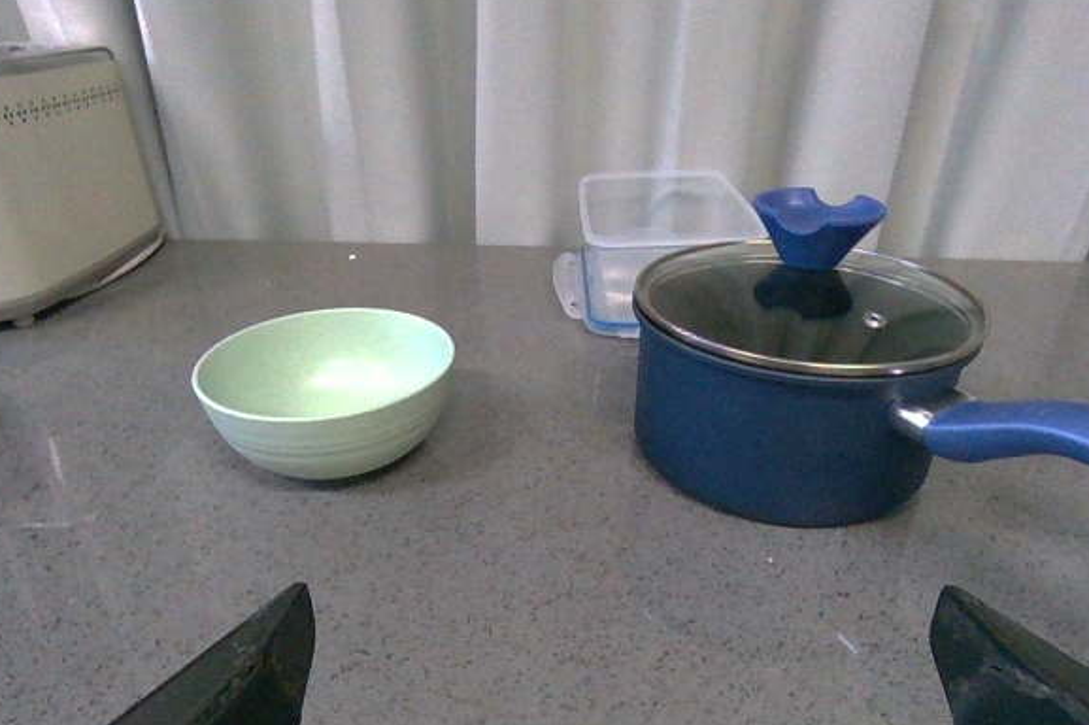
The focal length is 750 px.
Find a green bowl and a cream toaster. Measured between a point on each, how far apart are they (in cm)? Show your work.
Green bowl: pixel (316, 393), depth ≈ 44.2 cm
Cream toaster: pixel (48, 199), depth ≈ 56.7 cm
Difference in the image plane ≈ 28.9 cm
Depth difference = 56.7 - 44.2 = 12.5 cm
Straight-line distance = √(difference in the image plane² + depth difference²) = √(28.9² + 12.5²) = 31.5 cm
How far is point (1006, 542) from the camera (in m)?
0.346
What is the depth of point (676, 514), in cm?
36.3
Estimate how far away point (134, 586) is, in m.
0.320
